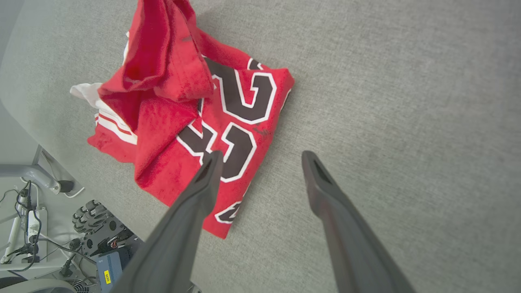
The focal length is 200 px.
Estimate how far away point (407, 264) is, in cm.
13.8
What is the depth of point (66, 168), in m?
0.285
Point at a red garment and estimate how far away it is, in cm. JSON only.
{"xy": [196, 97], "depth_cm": 14.7}
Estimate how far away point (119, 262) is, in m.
0.479
